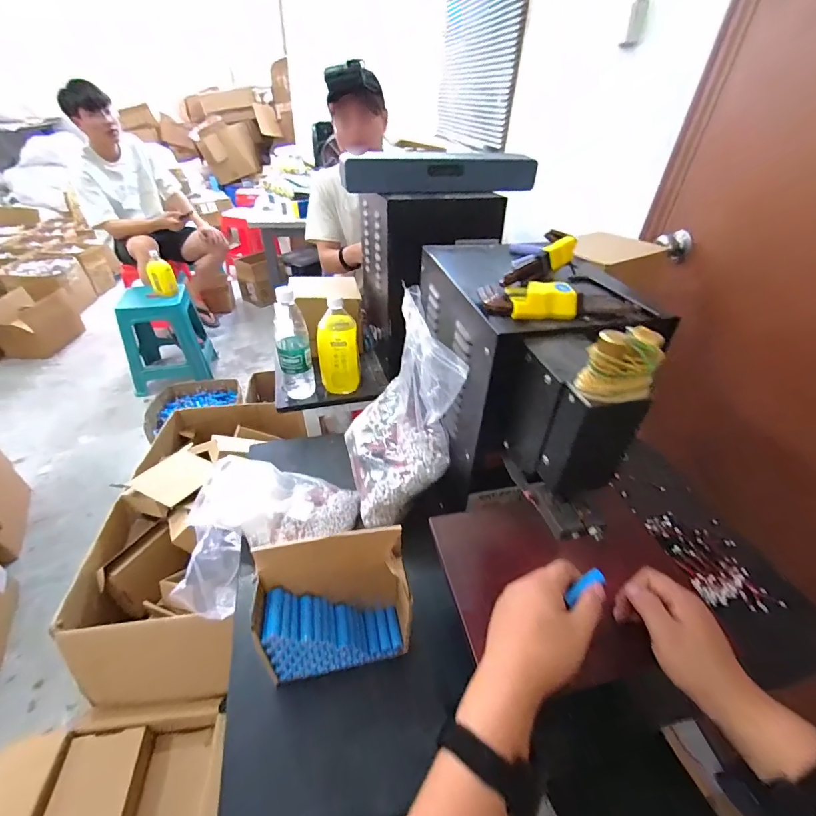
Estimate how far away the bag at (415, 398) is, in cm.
64.9
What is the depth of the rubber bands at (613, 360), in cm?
33.8
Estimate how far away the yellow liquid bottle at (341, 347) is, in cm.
84.4
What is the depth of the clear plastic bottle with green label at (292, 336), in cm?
82.1
